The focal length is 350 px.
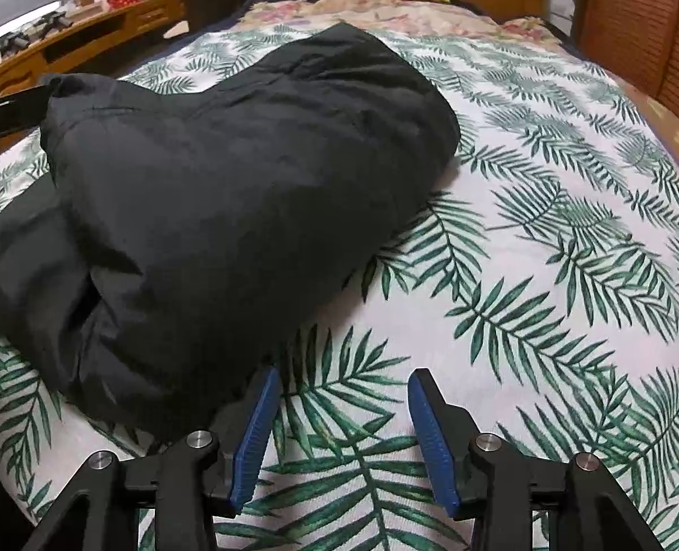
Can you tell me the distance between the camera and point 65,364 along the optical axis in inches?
4.72

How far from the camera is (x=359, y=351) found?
16.6 centimetres

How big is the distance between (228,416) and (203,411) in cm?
4.8

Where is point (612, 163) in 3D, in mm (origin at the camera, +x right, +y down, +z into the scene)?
(342, -144, 318)

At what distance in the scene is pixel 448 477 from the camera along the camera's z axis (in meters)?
0.07

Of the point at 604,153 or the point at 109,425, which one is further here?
the point at 604,153

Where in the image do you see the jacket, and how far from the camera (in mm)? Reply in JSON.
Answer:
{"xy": [239, 183], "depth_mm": 133}

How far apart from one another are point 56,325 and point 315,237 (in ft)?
0.44

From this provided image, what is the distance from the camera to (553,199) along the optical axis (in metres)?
0.26

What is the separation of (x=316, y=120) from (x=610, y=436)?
0.23 metres

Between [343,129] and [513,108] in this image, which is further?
[513,108]

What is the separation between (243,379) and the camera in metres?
0.14

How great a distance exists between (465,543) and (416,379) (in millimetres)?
72

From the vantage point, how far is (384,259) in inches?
8.35

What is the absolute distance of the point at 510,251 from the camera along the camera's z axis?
8.60 inches

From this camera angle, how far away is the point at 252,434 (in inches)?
3.27

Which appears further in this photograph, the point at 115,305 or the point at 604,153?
the point at 604,153

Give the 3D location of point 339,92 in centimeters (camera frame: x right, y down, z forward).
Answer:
(0.0, -12.4, 21.0)

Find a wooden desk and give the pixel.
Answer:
(44,42)
